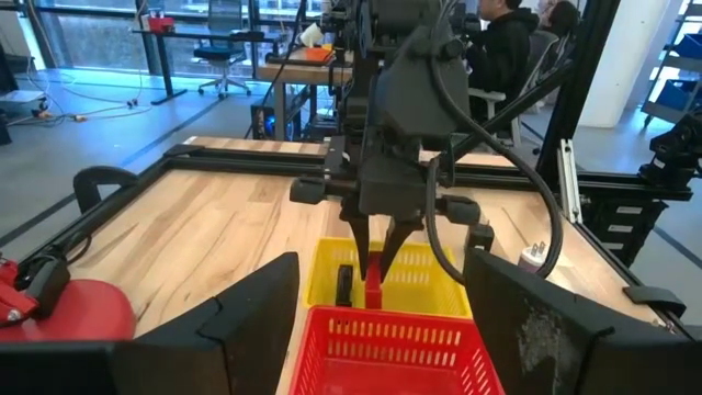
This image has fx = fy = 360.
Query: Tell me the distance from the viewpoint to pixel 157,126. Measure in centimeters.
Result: 341.1
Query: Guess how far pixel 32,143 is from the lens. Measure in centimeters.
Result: 289.7
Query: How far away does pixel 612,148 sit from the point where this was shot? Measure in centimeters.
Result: 329.7
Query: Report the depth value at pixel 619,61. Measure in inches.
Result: 135.7
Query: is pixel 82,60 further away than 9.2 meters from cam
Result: nope
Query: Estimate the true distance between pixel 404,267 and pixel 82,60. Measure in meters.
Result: 5.724
